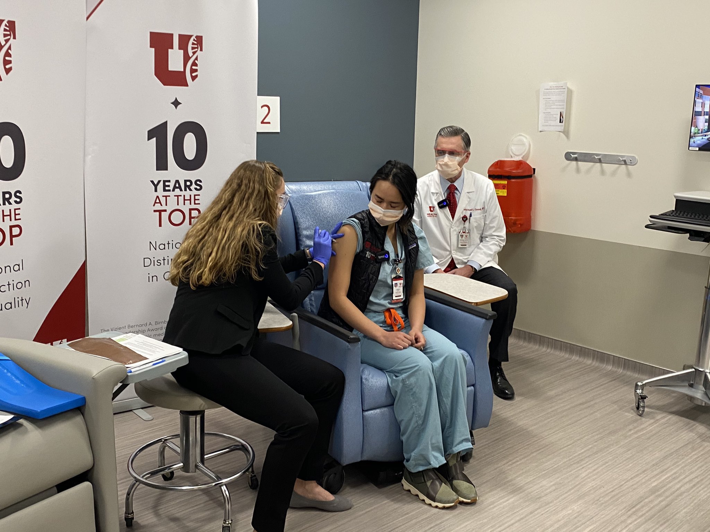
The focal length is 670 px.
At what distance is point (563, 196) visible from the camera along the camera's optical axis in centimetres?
381

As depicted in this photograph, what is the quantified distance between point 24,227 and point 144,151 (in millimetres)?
570

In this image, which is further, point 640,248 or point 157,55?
point 640,248

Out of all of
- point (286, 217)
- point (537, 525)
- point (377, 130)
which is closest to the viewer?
point (537, 525)

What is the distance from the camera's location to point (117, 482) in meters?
2.33

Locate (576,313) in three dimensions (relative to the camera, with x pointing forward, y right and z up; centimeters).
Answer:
(383, 127, -28)

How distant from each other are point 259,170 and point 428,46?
2639 millimetres

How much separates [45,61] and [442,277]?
5.90 feet

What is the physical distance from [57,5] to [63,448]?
5.53ft

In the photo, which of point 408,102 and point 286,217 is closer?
point 286,217

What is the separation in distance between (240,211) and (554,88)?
233 cm

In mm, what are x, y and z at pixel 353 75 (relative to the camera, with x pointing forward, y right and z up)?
(4117, -10, 1180)

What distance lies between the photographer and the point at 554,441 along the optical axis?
2.83 meters

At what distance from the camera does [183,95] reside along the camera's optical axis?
9.39 feet

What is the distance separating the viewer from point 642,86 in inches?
133

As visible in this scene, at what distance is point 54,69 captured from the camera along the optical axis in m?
2.52

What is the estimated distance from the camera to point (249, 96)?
305 centimetres

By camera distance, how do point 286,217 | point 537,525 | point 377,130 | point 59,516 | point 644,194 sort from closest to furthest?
point 59,516, point 537,525, point 286,217, point 644,194, point 377,130

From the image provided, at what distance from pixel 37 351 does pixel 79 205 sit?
974mm

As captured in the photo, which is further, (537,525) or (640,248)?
(640,248)

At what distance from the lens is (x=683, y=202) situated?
3064mm

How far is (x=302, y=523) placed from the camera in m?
2.22

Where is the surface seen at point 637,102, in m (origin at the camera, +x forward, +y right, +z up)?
(3.42, 1.45, 0.84)
